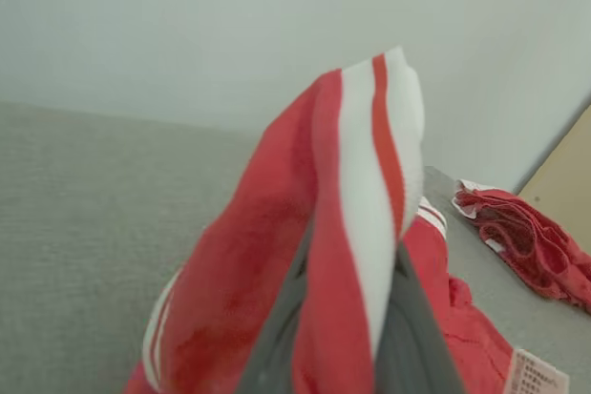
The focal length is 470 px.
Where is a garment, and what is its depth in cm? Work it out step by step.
Location: (564, 275)
Opposite edges: (516, 272), (558, 226)
Size in the image = √((558 - 516)² + (272 - 226)²) = 62 px
Actual size ≈ 5.6 cm
Depth = focal length · actual size / size in the image = 470 · 5.6 / 62 = 42.5 cm
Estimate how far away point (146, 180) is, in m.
0.256
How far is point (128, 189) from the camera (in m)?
0.240
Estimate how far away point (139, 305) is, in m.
0.179
